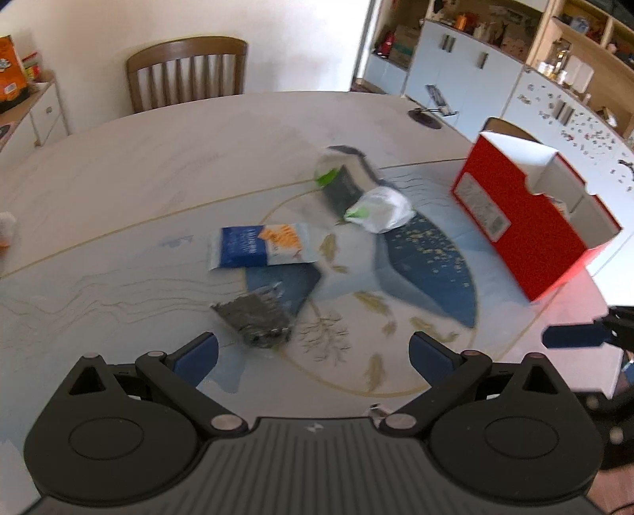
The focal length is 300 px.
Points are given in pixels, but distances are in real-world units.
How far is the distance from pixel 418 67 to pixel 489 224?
8.215ft

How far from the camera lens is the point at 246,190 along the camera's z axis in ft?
1.095

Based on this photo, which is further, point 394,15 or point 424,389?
point 394,15

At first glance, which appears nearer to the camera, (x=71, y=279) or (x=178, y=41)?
(x=71, y=279)

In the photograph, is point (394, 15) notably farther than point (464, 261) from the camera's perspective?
Yes

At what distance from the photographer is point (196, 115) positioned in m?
0.435

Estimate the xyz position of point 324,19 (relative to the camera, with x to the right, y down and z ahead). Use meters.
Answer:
(0.044, -1.030, 0.932)

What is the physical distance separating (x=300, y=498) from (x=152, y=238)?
293 millimetres

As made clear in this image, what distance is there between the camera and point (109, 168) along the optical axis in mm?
328

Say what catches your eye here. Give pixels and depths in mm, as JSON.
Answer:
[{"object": "blue-and-white packet", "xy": [262, 245], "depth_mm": 269}, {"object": "dark pouch", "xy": [343, 185], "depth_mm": 315}, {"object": "mat", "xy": [427, 269], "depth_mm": 304}, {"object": "white-and-green bag", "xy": [379, 206], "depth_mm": 284}, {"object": "red box", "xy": [526, 233], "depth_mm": 292}, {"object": "grey crumpled wrapper", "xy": [254, 317], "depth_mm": 214}]

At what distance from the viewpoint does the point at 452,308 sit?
278 millimetres

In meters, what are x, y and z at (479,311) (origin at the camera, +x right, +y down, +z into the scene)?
(0.177, 0.050, 0.280)

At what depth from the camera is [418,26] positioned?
1.932 meters

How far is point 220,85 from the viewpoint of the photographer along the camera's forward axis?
0.963m

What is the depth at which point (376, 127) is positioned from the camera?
1.633 feet

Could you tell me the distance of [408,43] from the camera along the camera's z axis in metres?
2.035

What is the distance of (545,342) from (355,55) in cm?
142.5

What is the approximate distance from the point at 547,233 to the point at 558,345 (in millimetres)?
164
